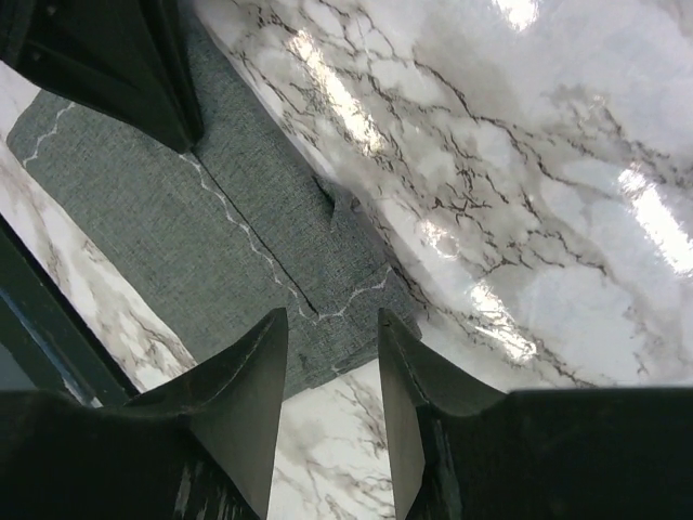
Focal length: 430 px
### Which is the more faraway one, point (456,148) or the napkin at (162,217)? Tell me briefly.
It would be the napkin at (162,217).

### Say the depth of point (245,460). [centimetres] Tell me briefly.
The depth is 8.7cm.

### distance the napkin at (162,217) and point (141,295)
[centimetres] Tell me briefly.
My estimate is 5.9cm.

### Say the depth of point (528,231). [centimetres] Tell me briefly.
That's 19.0cm.

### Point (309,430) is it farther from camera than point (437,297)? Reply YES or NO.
YES

